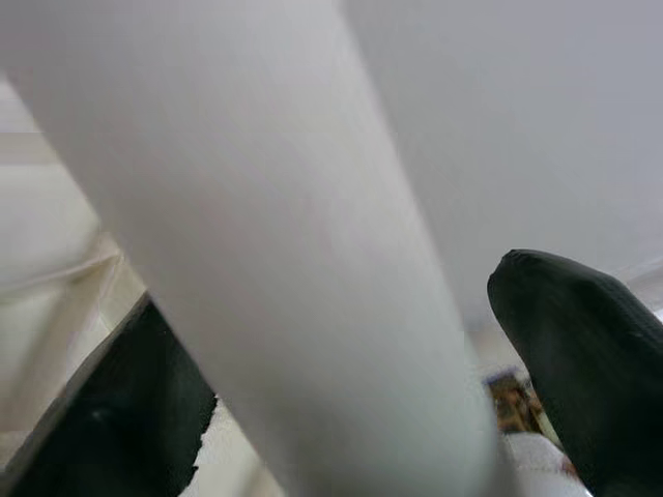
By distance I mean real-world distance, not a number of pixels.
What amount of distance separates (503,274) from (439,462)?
0.05 m

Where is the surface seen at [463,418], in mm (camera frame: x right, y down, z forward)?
(21, 27, 66)

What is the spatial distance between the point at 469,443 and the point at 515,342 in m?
0.03

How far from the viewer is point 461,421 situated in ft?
0.21

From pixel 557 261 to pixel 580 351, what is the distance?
0.094 feet

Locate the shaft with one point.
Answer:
(280, 269)

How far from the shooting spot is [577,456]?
0.215ft

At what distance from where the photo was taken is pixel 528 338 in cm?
7.8

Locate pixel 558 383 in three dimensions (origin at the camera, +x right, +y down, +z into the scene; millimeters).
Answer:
(37, 23, 68)

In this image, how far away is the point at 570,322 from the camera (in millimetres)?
70

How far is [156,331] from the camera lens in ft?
0.22

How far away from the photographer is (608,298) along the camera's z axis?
70 millimetres

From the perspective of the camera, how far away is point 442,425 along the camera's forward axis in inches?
2.49

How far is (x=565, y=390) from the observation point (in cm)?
6.7
